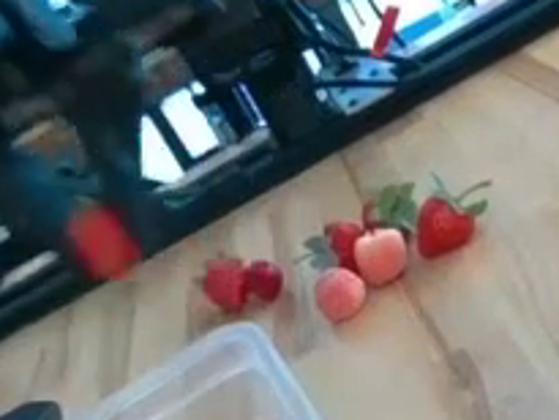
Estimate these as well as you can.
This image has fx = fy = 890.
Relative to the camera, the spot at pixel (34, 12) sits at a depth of 0.372 metres.
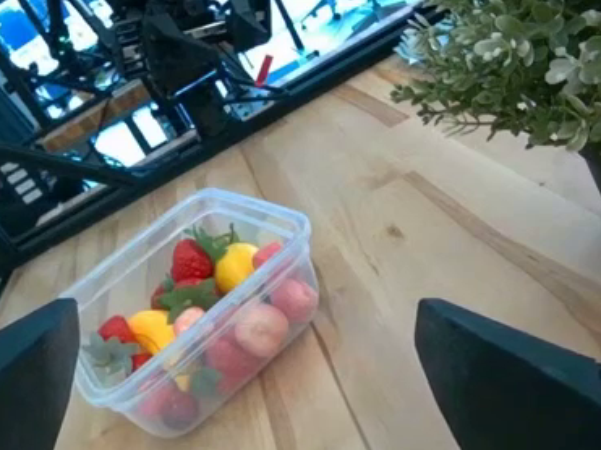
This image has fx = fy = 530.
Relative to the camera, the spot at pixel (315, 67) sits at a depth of 0.754 metres.
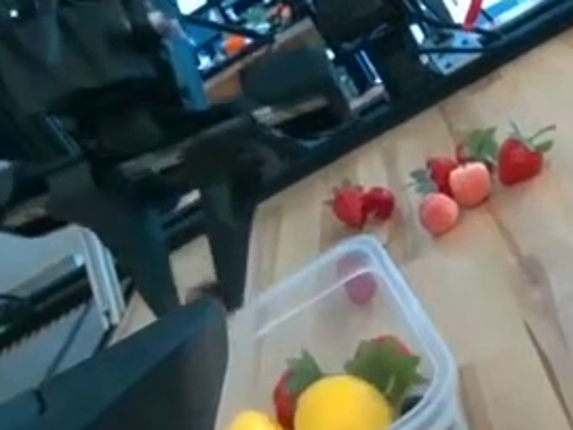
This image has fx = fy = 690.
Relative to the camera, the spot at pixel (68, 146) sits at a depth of 0.322 metres.
